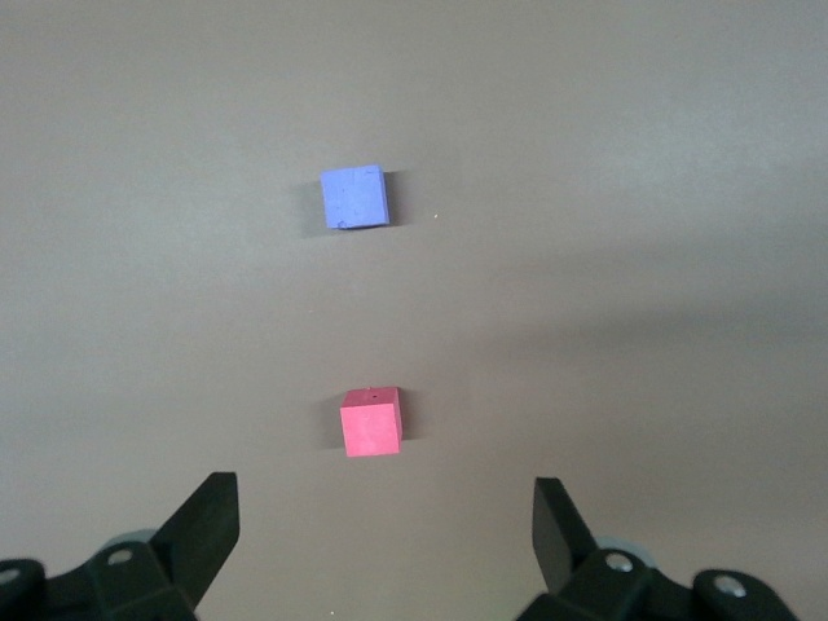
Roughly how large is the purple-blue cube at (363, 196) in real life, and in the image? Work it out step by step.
True size ≈ 6.5 cm
Opposite edges: (323, 202), (386, 194)
Apparent size = √((386 − 323)² + (202 − 194)²) = 64 px
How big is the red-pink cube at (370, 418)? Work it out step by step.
True size ≈ 7.8 cm
Opposite edges: (368, 388), (374, 455)
Apparent size = √((374 − 368)² + (455 − 388)²) = 67 px
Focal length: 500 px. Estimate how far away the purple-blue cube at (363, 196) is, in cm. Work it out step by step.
Depth = focal length × true size ÷ apparent size = 500 × 6.5 ÷ 64 = 50.8 cm
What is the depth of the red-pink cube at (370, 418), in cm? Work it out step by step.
Depth = focal length × true size ÷ apparent size = 500 × 7.8 ÷ 67 = 58.2 cm
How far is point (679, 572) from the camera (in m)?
0.64
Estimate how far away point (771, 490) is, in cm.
62.1
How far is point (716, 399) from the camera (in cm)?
60.2
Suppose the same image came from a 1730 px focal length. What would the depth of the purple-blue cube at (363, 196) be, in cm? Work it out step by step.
Depth = focal length × true size ÷ apparent size = 1730 × 6.5 ÷ 64 = 175.7 cm
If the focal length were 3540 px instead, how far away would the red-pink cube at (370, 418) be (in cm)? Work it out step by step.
Depth = focal length × true size ÷ apparent size = 3540 × 7.8 ÷ 67 = 412.1 cm
